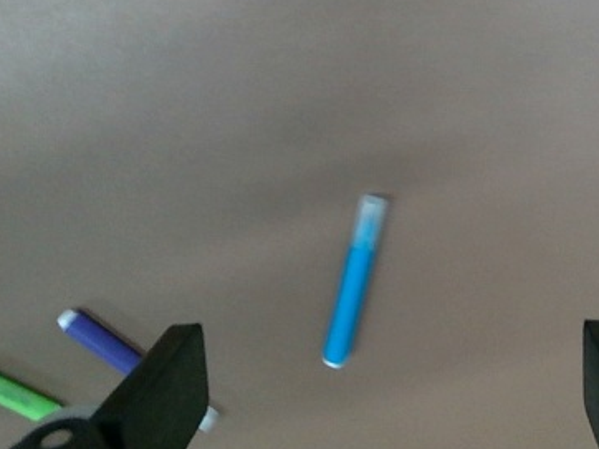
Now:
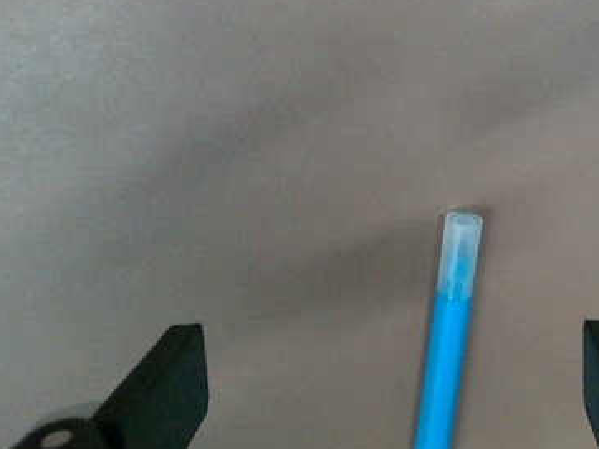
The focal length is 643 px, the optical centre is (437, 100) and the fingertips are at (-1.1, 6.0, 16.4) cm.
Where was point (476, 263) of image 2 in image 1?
[382, 226]
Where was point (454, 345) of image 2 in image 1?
[357, 278]
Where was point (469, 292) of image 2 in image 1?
[372, 246]
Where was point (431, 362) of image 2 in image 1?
[341, 287]
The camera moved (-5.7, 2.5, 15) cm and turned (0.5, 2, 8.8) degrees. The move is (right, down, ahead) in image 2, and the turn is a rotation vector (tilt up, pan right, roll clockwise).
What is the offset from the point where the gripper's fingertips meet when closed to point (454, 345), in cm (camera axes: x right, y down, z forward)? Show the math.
Same point in image 1: (357, 278)
Lens distortion: small
Without the rotation = (357, 278) rotated by (-0.5, -2, -8.8) degrees = (363, 297)
Parallax in x = 363 - 454 = -91 px
Pixels from centre = 363 - 437 = -74 px
Depth = (focal length * move right - pixels from centre * move ahead) / parallax = (643 * (-5.7) - (-74) * 15) / (-91) = (-3665.1 - (-1110)) / (-91) = -2555.1 / (-91) = 28.1 cm
Right of the camera = (x - centre x) * depth / focal length = (454 - 437) * 28.1 / 643 = 0.7 cm
Down from the camera = (y - centre y) * depth / focal length = (345 - 100) * 28.1 / 643 = 10.7 cm
Offset = (right, down, depth) - fingertips = (0.7, 10.7, 28.1) - (-1.1, 6.0, 16.4) = (1.8, 4.7, 11.7) cm
Between the fingers? no
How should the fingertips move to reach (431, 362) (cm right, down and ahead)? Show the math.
Same point in image 1: (341, 287)
Lens distortion: small
Without the rotation = (341, 287) rotated by (-0.5, -2, -8.8) degrees = (348, 308)
Parallax in x = 348 - 431 = -83 px
Pixels from centre = 348 - 437 = -89 px
Depth = (focal length * move right - pixels from centre * move ahead) / parallax = (643 * (-5.7) - (-89) * 15) / (-83) = (-3665.1 - (-1335)) / (-83) = -2330.1 / (-83) = 28.1 cm
Right of the camera = (x - centre x) * depth / focal length = (431 - 437) * 28.1 / 643 = -0.3 cm
Down from the camera = (y - centre y) * depth / focal length = (362 - 100) * 28.1 / 643 = 11.4 cm
Offset = (right, down, depth) - fingertips = (-0.3, 11.4, 28.1) - (-1.1, 6.0, 16.4) = (0.8, 5.4, 11.7) cm
Between the fingers? no
